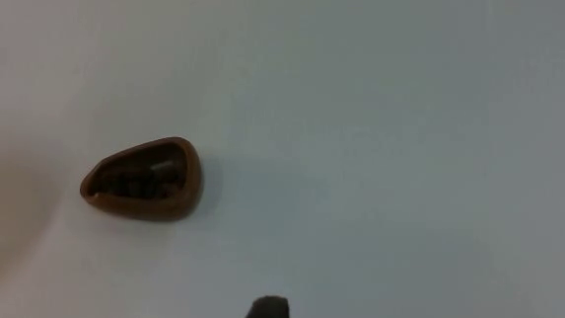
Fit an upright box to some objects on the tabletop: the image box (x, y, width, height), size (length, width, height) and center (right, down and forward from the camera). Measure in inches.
1. brown bowl: [80, 137, 122, 83], [3.7, 2.8, 0.9], [-4.4, 0.9, 19.5] in

